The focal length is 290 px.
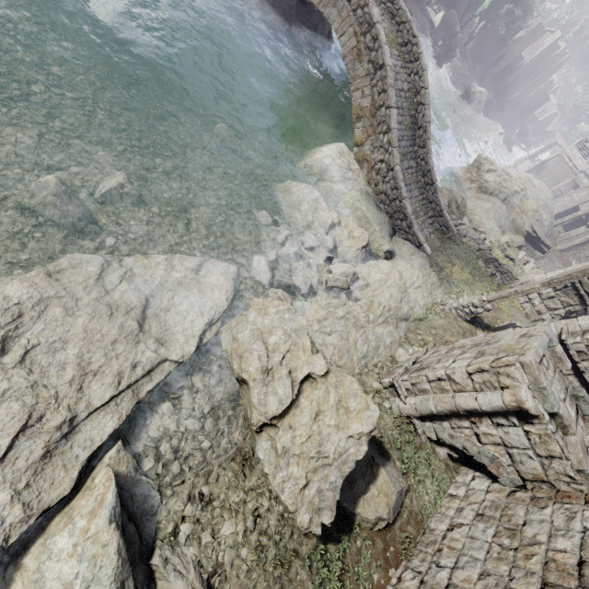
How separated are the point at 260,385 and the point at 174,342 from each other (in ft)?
6.94

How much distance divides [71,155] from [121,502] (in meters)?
7.95

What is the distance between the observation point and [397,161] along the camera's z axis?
12352 mm

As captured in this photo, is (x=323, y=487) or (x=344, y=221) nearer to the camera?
(x=323, y=487)

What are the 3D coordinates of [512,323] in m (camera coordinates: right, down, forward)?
(8.57, 1.14, 11.60)

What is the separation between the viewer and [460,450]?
24.2ft

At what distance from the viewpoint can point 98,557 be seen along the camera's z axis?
3.84 m

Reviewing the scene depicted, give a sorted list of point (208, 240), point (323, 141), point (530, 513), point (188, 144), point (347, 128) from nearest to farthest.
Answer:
point (530, 513) < point (208, 240) < point (188, 144) < point (323, 141) < point (347, 128)

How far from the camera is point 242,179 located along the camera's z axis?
34.6 feet

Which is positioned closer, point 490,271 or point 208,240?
point 208,240

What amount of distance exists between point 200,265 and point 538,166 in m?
70.0

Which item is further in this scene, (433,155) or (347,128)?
(433,155)

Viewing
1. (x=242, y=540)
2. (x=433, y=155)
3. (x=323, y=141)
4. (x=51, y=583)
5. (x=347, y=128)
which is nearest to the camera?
(x=51, y=583)

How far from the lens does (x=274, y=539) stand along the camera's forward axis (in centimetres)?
528

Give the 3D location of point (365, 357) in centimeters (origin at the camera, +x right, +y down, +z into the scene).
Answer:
(210, 186, 867)

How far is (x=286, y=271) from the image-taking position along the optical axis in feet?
30.1

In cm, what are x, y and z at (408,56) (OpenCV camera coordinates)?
(535, -1120, 1387)

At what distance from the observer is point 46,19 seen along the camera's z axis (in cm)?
881

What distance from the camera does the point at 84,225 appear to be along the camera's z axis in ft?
22.4

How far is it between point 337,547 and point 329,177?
1215cm

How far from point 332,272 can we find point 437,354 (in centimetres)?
398

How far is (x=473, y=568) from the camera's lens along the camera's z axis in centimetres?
518

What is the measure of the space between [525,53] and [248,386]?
92180mm
